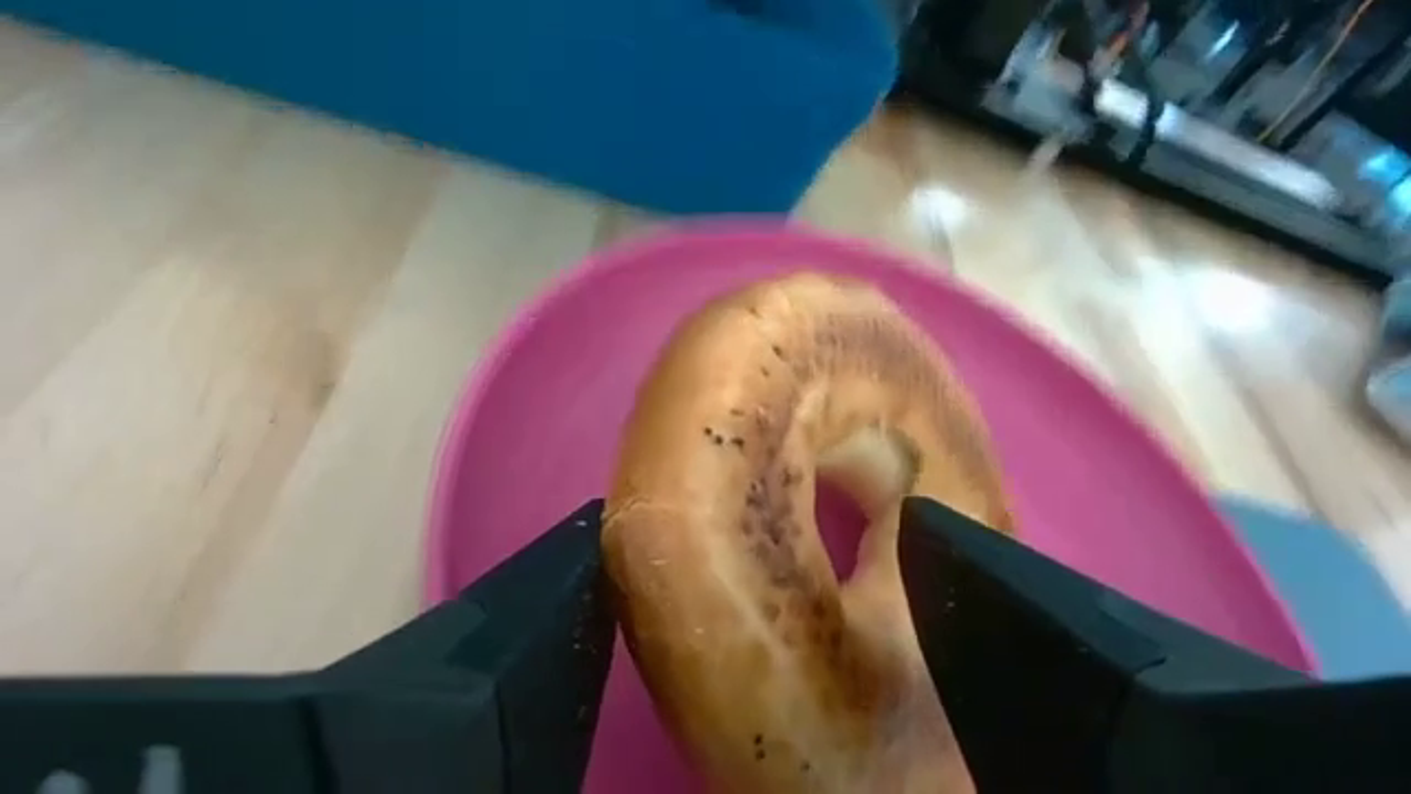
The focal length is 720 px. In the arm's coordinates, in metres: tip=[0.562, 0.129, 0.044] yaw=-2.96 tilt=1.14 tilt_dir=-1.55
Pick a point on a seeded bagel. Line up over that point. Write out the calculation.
Seeded bagel: at (770, 508)
Spot straight below the gripper: (770, 523)
Offset right in the picture ≈ -0.006 m
Offset up in the picture ≈ -0.006 m, ignoring height (the point only appears above the landing spot because of the viewpoint)
Picture right, in the arm's axes = (cos(yaw), sin(yaw)) = (cos(-2.96), sin(-2.96)) = (-0.984, -0.181)
Picture up, in the arm's axes = (-sin(yaw), cos(yaw)) = (0.181, -0.984)
Move = offset right · picture right + offset up · picture up = -0.006 · (-0.984, -0.181) + (-0.006) · (0.181, -0.984) = (0.005, 0.007) m
Goal = tip + move = (0.562, 0.129) + (0.005, 0.007) = (0.567, 0.136) m
Length of the move = √(0.005² + 0.007²) = 0.009 m
Lined up to begin with (within 0.02 m)? 0.009 < 0.02, so yes
